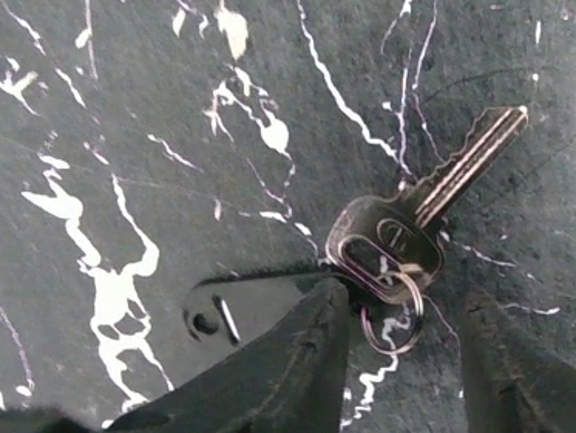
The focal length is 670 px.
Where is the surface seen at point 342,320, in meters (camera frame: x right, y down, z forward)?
(0.010, 0.019, 0.124)

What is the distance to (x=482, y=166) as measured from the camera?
131 mm

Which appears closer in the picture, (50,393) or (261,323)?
(261,323)

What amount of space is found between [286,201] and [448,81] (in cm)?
4.4

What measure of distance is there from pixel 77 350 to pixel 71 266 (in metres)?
0.026

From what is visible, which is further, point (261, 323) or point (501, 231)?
point (261, 323)

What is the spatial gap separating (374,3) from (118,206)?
76 millimetres

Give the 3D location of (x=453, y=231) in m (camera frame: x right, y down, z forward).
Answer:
(0.035, 0.003, 0.139)

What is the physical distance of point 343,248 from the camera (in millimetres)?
145

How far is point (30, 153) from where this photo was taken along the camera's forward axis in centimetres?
16.1

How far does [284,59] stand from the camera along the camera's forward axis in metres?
0.133

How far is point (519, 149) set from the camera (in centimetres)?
12.7

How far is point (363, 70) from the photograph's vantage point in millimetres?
129

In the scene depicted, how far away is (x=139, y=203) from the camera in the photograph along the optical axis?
0.522 feet

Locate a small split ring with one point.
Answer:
(394, 310)

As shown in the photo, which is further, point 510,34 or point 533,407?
point 510,34

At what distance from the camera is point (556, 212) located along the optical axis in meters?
0.131

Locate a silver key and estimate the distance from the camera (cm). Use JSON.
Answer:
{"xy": [436, 190], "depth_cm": 13.6}

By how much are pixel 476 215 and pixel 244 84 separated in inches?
2.15
